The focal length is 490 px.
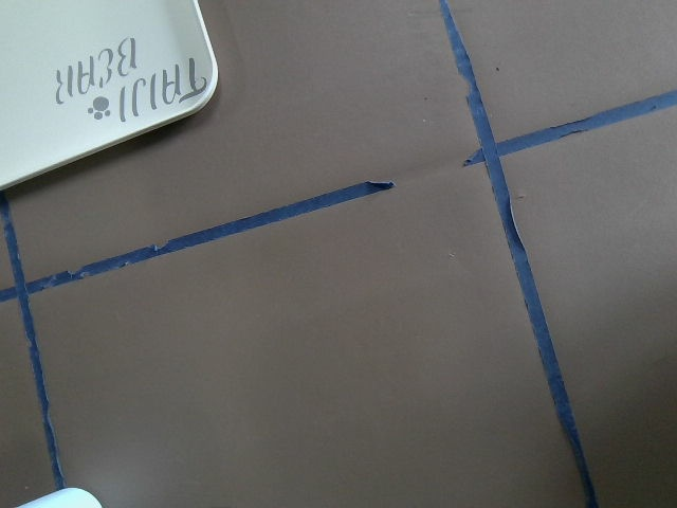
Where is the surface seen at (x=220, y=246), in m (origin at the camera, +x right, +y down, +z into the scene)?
(-0.094, -0.005, 0.385)

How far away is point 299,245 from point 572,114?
0.22 meters

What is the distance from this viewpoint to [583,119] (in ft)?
1.13

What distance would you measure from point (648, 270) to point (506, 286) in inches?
3.73

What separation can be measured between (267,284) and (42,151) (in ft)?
0.74

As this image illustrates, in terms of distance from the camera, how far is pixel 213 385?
1.252ft

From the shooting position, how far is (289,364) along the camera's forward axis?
1.222 feet

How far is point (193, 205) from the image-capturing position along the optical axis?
1.280ft

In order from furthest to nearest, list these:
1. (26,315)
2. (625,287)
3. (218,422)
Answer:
(26,315) → (218,422) → (625,287)

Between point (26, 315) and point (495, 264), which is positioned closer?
point (495, 264)

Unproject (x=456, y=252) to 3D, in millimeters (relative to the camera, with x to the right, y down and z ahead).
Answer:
(85, 0, 356)

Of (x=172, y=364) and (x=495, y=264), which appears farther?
(x=172, y=364)

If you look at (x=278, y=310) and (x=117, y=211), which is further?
(x=117, y=211)

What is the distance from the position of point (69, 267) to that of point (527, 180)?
0.37 meters

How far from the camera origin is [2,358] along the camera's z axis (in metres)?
0.41

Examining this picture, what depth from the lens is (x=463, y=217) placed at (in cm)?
35.6

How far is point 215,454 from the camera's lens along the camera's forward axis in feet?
1.24

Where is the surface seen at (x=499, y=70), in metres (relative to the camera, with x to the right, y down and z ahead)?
(0.116, -0.133, 0.356)

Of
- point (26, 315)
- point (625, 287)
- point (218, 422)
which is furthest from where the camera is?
point (26, 315)

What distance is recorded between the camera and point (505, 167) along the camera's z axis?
0.35 m

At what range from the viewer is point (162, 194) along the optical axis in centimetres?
39.5

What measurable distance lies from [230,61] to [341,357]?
248 millimetres

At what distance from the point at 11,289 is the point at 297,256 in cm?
25.2
